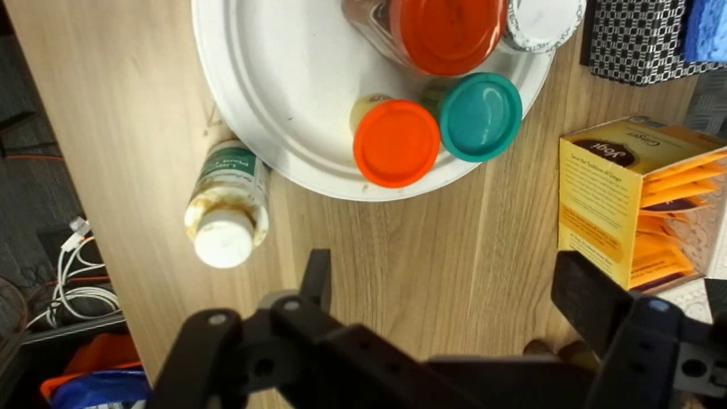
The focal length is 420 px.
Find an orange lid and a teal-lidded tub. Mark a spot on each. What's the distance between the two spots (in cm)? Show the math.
Orange lid: pixel (396, 144), depth ≈ 23.4 cm
Teal-lidded tub: pixel (481, 117), depth ≈ 23.9 cm
Offset across the image ≈ 5.2 cm
Depth offset = 23.9 − 23.4 = 0.5 cm
Straight-line distance = √(offset across the image² + depth offset²) = √(5.2² + 0.5²) = 5.2 cm
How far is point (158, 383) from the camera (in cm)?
8.5
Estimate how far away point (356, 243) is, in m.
0.326
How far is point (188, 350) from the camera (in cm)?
9.5
